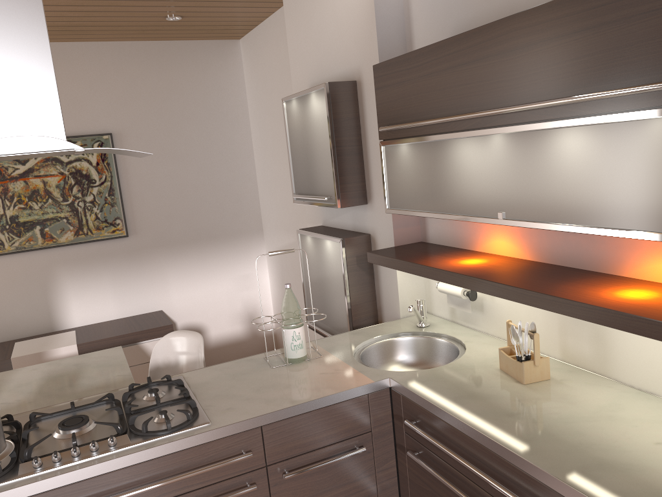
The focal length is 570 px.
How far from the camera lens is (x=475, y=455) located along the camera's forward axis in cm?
166

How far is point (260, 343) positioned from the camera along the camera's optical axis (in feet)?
16.6

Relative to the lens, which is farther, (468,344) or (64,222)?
(64,222)

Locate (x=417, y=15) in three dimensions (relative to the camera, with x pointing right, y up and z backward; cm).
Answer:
(38, 101, -249)

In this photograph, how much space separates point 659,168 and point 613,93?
0.65 feet

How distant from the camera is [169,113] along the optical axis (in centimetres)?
453

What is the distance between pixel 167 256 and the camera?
465cm

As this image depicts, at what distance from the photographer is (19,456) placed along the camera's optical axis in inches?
67.8

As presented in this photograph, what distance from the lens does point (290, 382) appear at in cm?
212

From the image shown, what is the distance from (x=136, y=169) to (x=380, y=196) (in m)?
2.50

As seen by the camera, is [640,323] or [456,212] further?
[456,212]

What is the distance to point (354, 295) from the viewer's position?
2886 millimetres

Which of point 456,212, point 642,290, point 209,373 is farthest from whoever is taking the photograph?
point 209,373

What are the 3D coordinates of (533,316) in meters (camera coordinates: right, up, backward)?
(0.76, -0.26, -2.14)

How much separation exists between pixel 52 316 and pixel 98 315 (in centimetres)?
33

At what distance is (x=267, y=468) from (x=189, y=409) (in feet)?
1.09

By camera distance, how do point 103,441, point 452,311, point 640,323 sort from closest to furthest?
1. point 640,323
2. point 103,441
3. point 452,311

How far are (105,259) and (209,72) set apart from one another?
1700 millimetres

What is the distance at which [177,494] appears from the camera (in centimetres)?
178

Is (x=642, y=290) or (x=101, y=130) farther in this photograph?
(x=101, y=130)

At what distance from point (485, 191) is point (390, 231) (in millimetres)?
916

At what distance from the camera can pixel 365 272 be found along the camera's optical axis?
2898mm

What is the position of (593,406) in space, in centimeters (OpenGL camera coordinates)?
(78, -47, -170)
